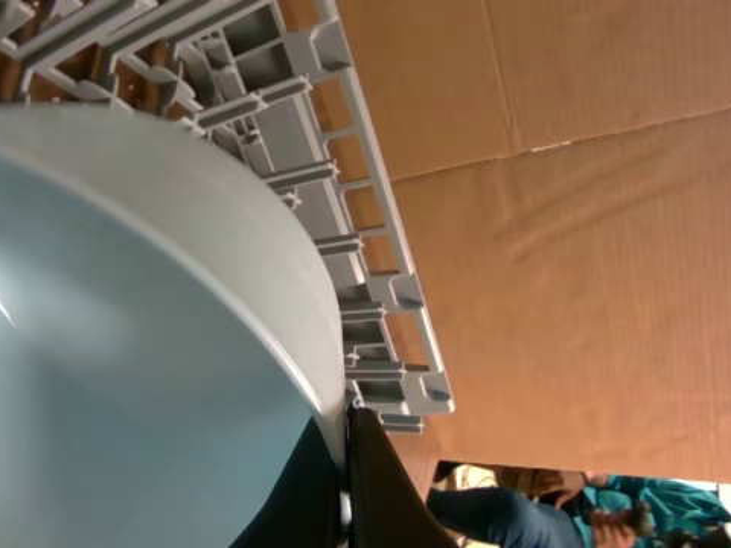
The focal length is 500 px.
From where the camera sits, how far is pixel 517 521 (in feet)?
4.738

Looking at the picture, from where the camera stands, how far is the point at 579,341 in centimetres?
53.6

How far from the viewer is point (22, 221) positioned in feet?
0.346

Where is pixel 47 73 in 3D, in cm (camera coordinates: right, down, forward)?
(-15.6, -9.8, 22.9)

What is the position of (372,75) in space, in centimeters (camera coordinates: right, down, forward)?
(0.6, -19.0, 47.3)

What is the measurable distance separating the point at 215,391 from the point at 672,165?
427mm

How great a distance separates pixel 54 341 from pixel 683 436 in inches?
24.21

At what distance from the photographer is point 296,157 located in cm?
37.3

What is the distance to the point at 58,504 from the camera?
0.125 m

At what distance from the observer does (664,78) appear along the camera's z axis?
1.289ft

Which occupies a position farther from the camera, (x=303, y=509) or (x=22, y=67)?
(x=22, y=67)

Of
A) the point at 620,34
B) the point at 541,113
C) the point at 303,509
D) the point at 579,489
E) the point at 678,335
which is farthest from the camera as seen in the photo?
the point at 579,489

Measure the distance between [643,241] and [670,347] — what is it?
0.121m

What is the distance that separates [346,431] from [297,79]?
0.261m

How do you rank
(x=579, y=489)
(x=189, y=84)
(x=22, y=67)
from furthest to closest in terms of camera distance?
(x=579, y=489), (x=189, y=84), (x=22, y=67)

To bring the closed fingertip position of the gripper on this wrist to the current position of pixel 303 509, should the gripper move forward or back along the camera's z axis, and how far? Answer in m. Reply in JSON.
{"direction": "back", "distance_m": 0.032}

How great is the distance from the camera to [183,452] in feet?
0.449

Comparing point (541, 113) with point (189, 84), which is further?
point (541, 113)

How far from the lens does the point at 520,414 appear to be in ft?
2.024

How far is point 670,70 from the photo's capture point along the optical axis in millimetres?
388

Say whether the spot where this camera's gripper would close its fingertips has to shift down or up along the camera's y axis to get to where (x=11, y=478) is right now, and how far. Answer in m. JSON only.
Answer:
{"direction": "down", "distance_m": 0.019}

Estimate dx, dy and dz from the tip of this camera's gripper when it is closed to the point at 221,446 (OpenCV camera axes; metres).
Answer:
(-0.033, 0.014, 0.040)

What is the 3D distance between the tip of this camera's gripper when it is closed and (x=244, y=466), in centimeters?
4.8

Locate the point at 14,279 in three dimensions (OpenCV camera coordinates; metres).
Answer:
(-0.089, 0.001, 0.118)

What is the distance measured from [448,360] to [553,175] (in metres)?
0.258

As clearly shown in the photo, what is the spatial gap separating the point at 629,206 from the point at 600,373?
19.4cm

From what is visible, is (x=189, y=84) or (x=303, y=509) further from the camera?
(x=189, y=84)
